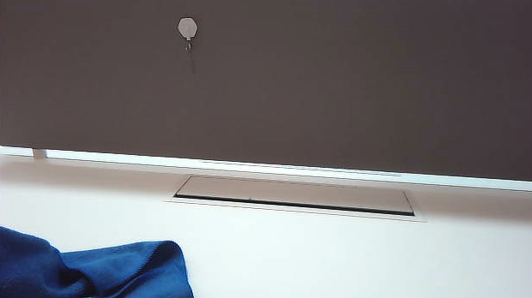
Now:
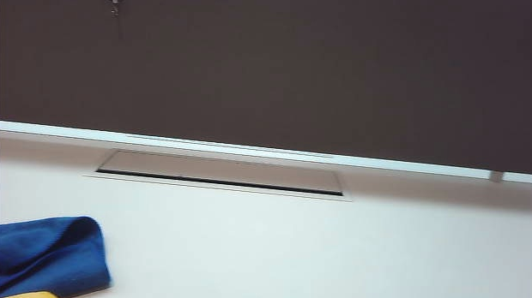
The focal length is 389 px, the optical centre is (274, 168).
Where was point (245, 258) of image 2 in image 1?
[320, 281]
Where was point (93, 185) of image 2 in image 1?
[173, 210]
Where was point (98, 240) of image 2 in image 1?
[181, 263]
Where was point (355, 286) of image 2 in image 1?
out of view
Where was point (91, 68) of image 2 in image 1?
[167, 100]
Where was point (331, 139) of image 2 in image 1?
[399, 157]
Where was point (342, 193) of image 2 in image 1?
[413, 213]
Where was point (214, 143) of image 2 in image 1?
[280, 165]
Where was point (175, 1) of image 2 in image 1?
[242, 34]
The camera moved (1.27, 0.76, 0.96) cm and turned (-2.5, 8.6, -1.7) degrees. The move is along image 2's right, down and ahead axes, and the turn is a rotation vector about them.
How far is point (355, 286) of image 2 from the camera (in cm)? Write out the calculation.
In image 1: out of view, so can't triangulate
Estimated depth ~ 40.1 cm
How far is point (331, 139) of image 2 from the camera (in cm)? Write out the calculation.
In image 1: (399, 157)
Lens distortion: small
With the camera's turn undone = (399, 157) rotated by (2.5, -8.6, 1.7) degrees = (338, 143)
Shift in x = 338 - 331 = 7 px, too small to triangulate
Estimated depth ~ 69.8 cm
